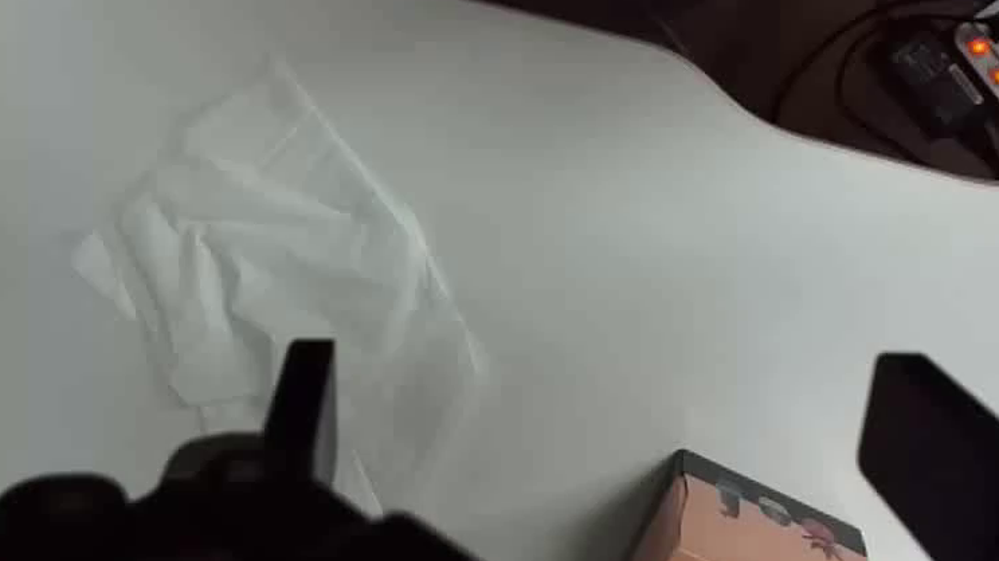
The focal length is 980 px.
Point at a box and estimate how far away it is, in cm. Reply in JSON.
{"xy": [733, 540], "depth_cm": 51.8}
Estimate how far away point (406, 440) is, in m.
0.652
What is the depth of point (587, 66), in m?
0.568
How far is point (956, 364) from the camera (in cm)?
55.4
